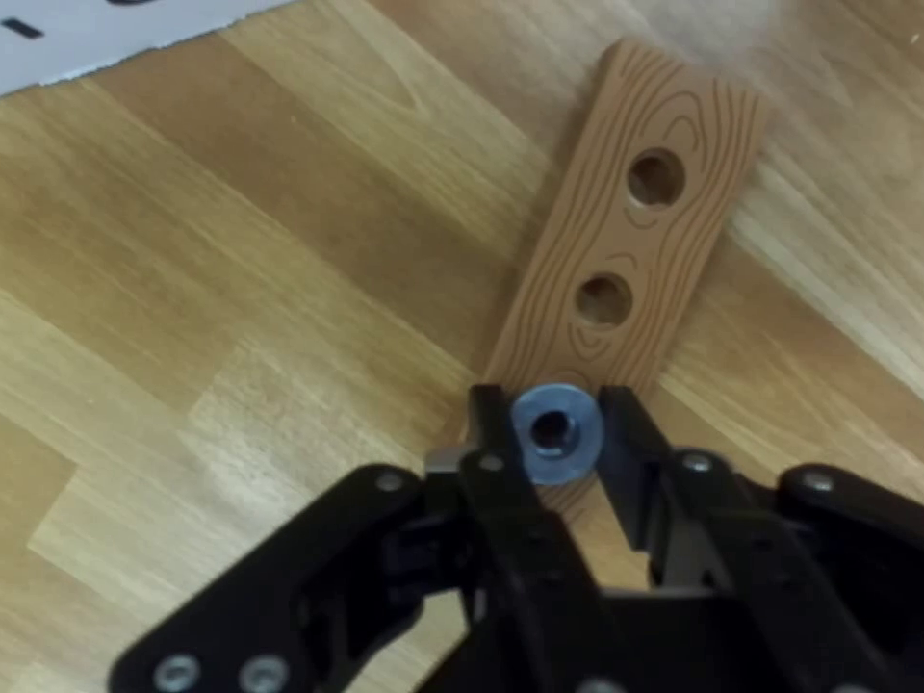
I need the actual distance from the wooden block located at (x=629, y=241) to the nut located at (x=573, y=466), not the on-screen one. approx. 5.6 cm
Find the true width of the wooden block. approx. 4.0 cm
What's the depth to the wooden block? approx. 17.1 cm
